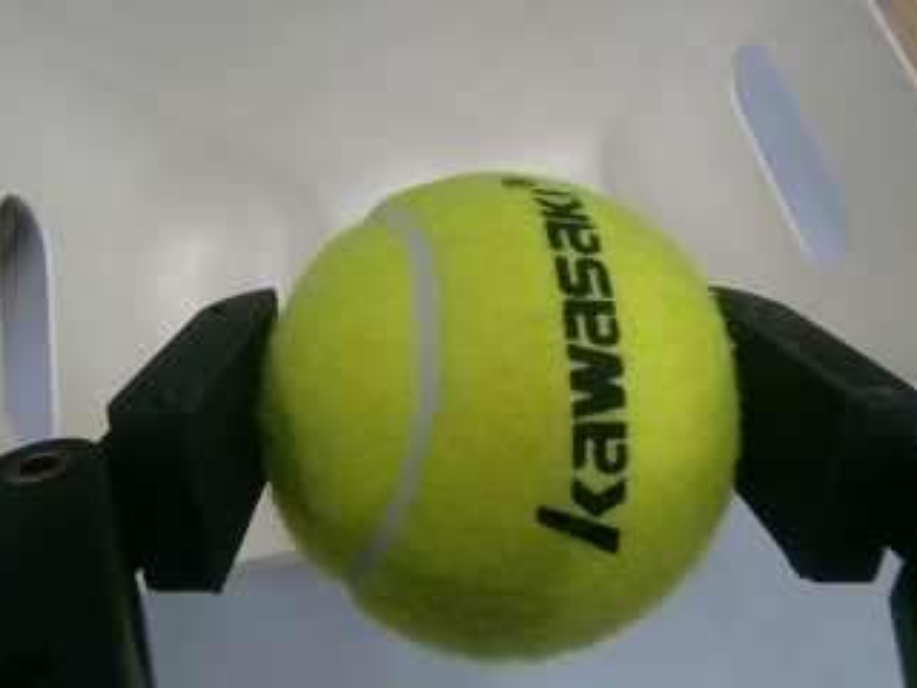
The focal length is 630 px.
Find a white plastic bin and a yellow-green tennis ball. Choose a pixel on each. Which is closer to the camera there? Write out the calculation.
White plastic bin: at (210, 159), depth ~ 27.3 cm
Yellow-green tennis ball: at (502, 417), depth ~ 7.0 cm
Comparison: 7.0 < 27.3
Closer to the camera: yellow-green tennis ball
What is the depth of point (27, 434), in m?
0.28
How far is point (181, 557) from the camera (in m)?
0.07
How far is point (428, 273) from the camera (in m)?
0.07
